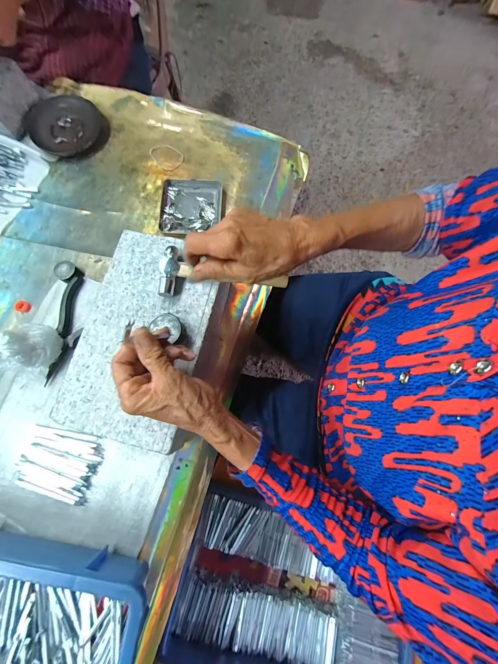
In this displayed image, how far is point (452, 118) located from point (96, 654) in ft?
5.884

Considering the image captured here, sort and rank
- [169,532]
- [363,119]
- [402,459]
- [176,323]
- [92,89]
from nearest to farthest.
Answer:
1. [402,459]
2. [176,323]
3. [169,532]
4. [92,89]
5. [363,119]

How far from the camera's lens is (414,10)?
1.332 metres

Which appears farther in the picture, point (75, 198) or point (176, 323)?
point (75, 198)

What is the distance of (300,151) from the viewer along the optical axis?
47.6 centimetres

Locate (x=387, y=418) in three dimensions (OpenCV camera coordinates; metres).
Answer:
(0.126, 0.079, 0.253)

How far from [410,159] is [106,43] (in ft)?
3.565

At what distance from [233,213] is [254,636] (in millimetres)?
725

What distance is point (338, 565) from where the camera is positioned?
0.803 ft

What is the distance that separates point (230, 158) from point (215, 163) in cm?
2.6

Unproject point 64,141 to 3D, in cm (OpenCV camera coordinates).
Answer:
(-32.7, -33.8, 49.1)

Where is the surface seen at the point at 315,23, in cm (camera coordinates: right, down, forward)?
(33.2, -153.1, 137.5)

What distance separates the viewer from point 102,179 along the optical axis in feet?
1.551

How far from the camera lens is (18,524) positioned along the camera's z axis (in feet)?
1.142

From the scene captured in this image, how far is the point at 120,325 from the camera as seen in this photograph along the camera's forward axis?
32.8 cm

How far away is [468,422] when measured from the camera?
0.184 metres

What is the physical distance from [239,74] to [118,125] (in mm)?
1152

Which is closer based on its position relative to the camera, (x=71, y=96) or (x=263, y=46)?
(x=71, y=96)

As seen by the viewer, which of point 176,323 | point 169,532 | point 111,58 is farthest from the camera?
point 111,58

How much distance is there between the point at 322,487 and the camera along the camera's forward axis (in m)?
0.269

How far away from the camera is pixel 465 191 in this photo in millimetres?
267

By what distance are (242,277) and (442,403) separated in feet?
0.619

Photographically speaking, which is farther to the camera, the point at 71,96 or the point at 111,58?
the point at 111,58
